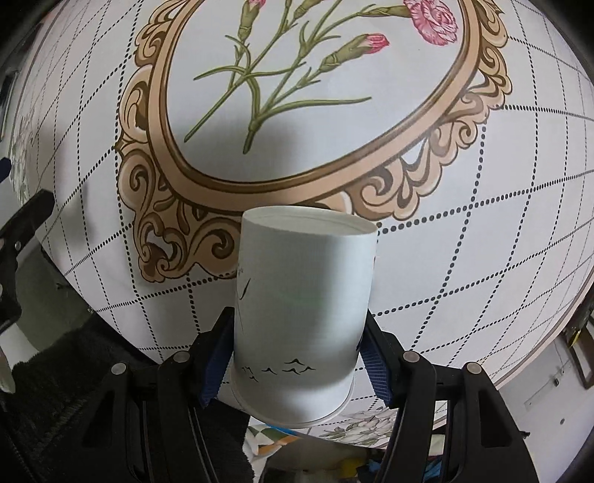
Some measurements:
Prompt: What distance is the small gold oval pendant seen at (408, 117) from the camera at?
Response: no small gold oval pendant in this image

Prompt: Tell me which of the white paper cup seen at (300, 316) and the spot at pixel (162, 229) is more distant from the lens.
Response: the spot at pixel (162, 229)

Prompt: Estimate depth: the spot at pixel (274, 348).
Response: around 77mm

